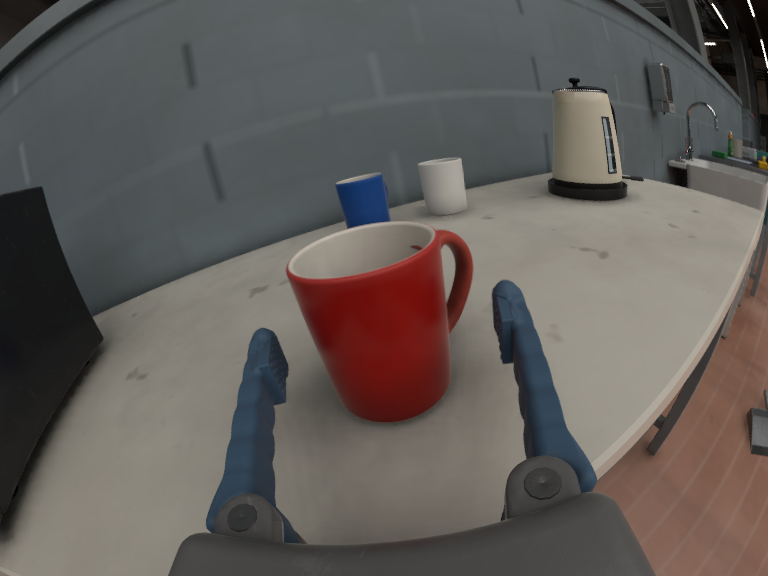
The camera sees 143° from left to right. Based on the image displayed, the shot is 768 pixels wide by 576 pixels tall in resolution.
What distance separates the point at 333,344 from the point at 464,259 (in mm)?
103

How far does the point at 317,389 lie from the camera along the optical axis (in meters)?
0.204

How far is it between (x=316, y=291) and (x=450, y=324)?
107mm

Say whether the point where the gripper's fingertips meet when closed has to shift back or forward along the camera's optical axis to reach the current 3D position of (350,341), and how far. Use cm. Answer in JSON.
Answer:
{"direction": "back", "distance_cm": 3.9}

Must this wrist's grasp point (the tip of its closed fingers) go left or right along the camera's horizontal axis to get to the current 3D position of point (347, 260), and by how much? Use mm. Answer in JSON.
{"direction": "left", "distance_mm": 24}

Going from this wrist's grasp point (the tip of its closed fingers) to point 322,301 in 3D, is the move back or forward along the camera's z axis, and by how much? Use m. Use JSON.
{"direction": "back", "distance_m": 0.046}

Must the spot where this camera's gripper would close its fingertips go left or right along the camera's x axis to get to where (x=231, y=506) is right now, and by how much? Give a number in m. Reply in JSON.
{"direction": "left", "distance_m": 0.043}

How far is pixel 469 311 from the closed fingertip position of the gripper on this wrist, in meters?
0.105

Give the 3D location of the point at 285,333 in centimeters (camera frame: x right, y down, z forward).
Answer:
(-9.4, 4.3, 28.0)

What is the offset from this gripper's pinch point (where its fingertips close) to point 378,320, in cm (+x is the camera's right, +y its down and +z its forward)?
(-0.3, -1.0, -4.5)

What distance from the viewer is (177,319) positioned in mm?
367

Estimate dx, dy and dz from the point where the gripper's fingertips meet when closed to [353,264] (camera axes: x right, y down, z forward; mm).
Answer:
(-20, -39, 21)

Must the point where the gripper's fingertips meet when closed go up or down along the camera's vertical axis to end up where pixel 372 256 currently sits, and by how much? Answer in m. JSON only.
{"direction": "up", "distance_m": 0.044}

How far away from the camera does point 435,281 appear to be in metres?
0.140

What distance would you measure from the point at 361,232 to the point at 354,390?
9.5 cm

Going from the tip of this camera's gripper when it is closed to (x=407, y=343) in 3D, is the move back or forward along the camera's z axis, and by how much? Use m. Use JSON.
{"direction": "back", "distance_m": 0.036}

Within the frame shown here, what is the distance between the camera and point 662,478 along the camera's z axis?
0.593 meters

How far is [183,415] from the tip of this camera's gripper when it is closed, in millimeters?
179

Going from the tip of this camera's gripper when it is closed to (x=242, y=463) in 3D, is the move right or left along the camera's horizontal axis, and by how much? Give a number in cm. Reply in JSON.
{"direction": "left", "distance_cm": 4.7}

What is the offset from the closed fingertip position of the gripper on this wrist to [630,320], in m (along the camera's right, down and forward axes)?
(0.192, 0.002, 0.011)
